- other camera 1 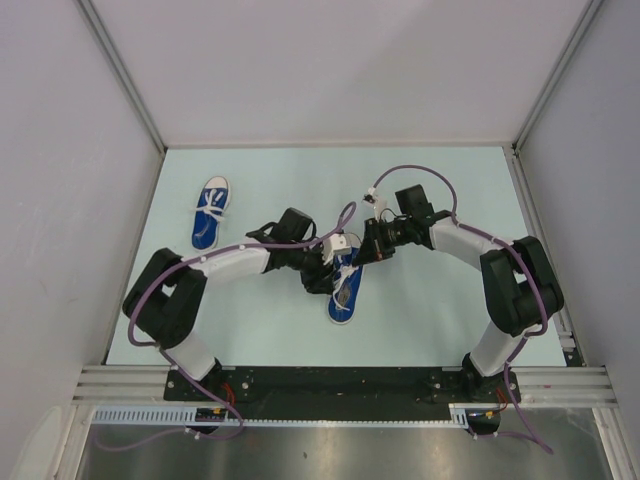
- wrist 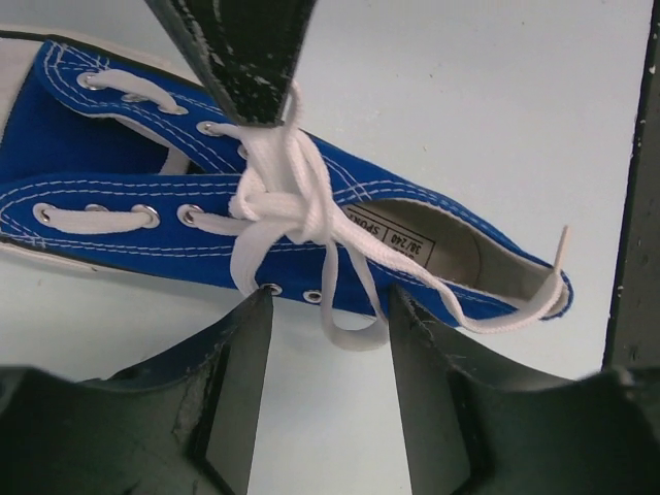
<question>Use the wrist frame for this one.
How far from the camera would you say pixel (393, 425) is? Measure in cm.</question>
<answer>21.1cm from the camera.</answer>
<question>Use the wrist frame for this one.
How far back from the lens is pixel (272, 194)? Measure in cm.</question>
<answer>Close to 11.2cm.</answer>
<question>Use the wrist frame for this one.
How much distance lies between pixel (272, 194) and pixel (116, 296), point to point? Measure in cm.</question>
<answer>Just about 11.2cm.</answer>
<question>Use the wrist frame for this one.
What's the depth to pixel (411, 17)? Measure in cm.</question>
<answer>It's roughly 20.8cm from the lens.</answer>
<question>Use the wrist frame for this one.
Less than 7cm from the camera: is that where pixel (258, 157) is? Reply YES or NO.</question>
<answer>NO</answer>
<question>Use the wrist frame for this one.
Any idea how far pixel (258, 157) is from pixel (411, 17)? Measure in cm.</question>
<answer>I get 15.3cm.</answer>
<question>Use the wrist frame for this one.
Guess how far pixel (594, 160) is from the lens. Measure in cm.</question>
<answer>The camera is 23.6cm from pixel (594, 160).</answer>
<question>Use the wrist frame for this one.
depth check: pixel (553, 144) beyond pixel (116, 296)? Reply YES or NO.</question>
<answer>YES</answer>
